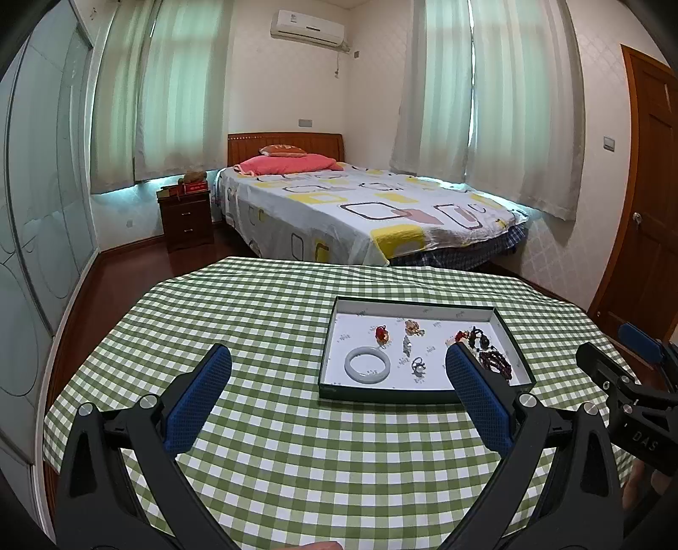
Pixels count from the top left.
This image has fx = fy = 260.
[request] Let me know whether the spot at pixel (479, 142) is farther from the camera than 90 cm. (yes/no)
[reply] Yes.
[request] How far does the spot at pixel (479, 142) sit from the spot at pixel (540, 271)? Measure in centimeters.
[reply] 103.7 cm.
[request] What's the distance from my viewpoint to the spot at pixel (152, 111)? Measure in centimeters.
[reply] 147.5 cm.
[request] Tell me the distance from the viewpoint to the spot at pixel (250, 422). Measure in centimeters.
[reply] 28.2 cm.
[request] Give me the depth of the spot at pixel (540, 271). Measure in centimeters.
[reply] 147.3 cm.
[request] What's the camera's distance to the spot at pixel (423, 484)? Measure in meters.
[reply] 0.211 m.
